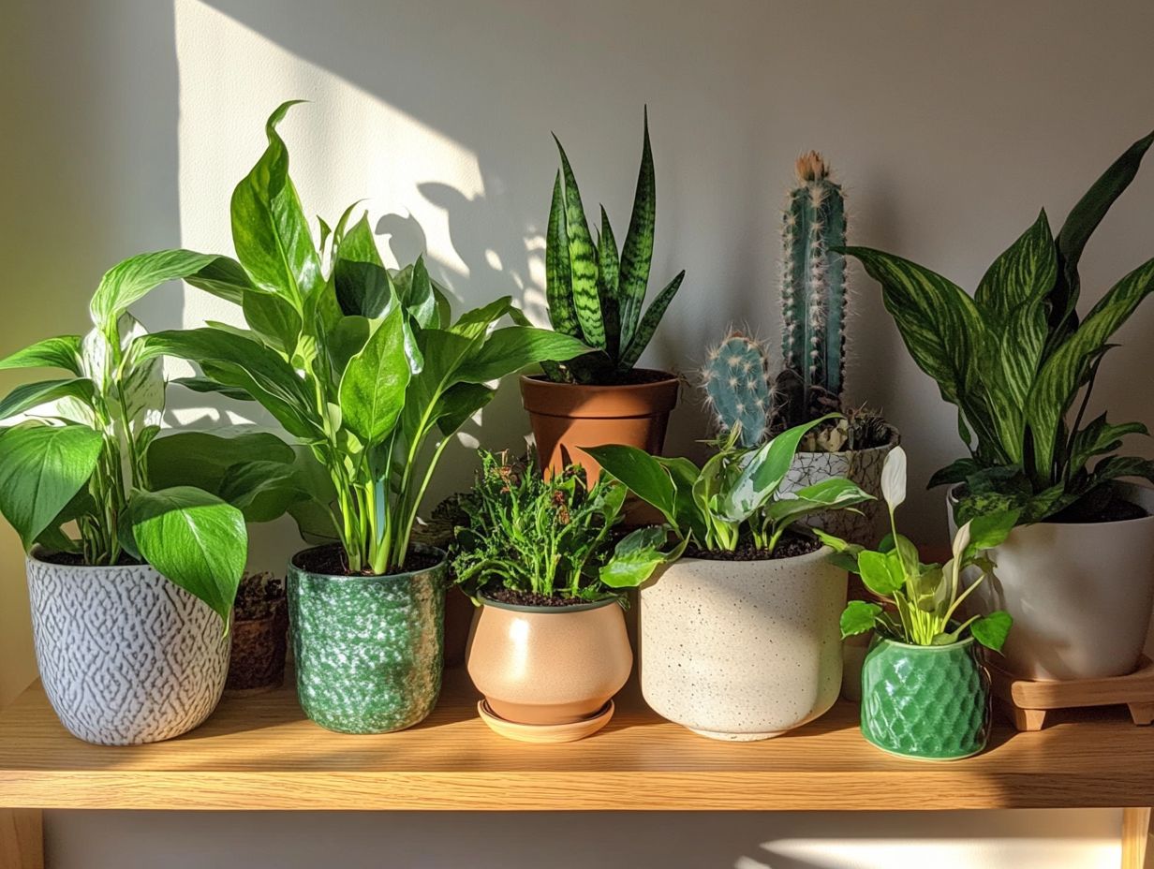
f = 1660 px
Operator: Any idea how wide the potted plant seen at <358, 435> is?
Robot: 0.33 m
Operator: How far does the geometric patterned pot seen at <124, 652> lie from the point of view of this shot?
Robot: 1.35 m
Operator: Find the depth of the green glazed ceramic pot seen at <367, 645>.
Robot: 1.38 m
Operator: Measure the potted plant seen at <358, 435> for me, longest side.
Robot: 0.53 m
Operator: For a two-finger grasp, how wide is the green glazed ceramic pot seen at <367, 645>?
Robot: 0.13 m
Operator: Find the depth of the white textured ceramic pot seen at <744, 644>.
Robot: 1.36 m
